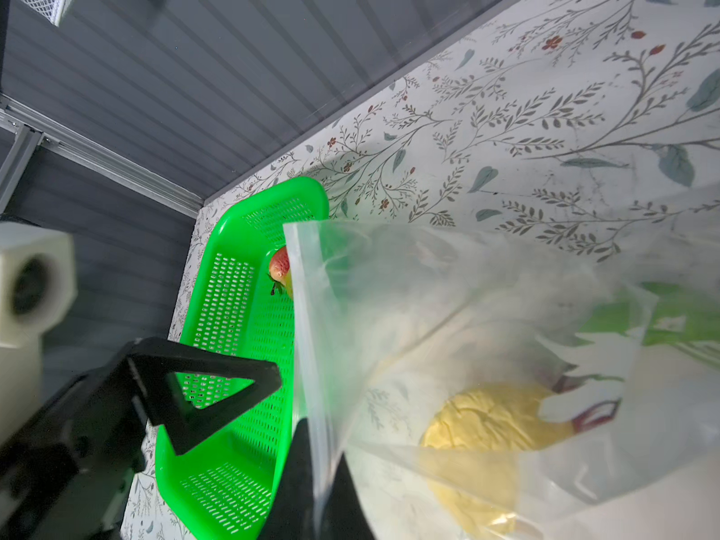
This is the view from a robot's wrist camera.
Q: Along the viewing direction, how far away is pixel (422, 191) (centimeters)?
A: 37.2 cm
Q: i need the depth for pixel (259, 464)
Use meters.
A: 0.387 m
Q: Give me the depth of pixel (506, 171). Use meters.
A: 0.321 m
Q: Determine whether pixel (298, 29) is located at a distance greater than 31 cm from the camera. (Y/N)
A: Y
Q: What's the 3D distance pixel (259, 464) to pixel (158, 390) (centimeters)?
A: 29.4 cm
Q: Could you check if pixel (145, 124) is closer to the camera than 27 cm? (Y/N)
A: N
